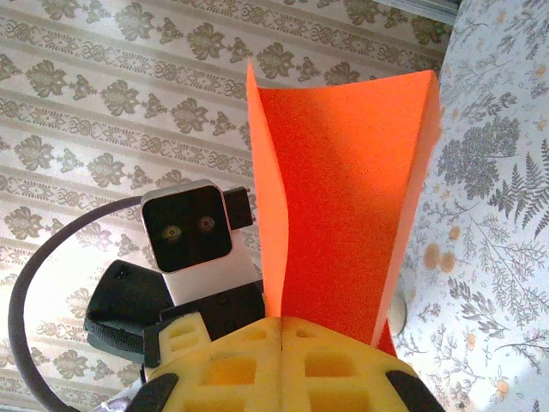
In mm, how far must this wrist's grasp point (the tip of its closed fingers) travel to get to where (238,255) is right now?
99

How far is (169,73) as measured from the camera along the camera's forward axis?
63.8cm

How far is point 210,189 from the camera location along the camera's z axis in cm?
17.8

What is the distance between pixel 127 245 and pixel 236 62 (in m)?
0.411

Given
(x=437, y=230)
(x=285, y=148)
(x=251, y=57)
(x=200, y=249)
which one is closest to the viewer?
(x=285, y=148)

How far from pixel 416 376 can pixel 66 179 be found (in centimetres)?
74.2

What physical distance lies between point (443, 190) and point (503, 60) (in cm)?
18.3

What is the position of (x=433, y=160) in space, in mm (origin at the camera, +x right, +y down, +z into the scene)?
(254, -74, 540)

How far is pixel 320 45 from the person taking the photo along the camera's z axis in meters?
0.641

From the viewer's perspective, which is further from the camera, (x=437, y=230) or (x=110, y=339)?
(x=437, y=230)

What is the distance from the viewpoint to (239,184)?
672 millimetres

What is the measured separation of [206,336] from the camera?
137 mm

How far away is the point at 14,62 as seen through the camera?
622mm

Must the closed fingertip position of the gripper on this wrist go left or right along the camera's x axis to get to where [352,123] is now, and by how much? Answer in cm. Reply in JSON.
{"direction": "right", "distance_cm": 2.2}

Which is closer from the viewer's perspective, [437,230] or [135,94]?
[437,230]

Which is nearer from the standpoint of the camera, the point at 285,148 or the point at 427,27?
the point at 285,148

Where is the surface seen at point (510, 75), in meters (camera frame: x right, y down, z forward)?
(0.288, -0.161, 0.407)

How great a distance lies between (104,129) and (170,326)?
1.999ft

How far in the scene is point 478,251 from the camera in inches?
15.46

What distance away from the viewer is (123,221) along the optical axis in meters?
0.643

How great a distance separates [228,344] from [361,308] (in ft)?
0.149

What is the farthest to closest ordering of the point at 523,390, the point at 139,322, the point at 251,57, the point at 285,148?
the point at 251,57, the point at 523,390, the point at 139,322, the point at 285,148

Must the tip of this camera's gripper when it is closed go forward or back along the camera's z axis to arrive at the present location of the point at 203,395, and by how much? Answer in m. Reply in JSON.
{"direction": "back", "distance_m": 0.035}

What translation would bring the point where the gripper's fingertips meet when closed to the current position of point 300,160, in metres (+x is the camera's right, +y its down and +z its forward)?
(0.006, -0.050, 0.013)

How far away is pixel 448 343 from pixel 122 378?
62.3 cm

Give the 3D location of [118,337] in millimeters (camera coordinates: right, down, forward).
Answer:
(-112, 93, 234)

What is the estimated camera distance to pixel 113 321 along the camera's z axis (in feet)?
0.748
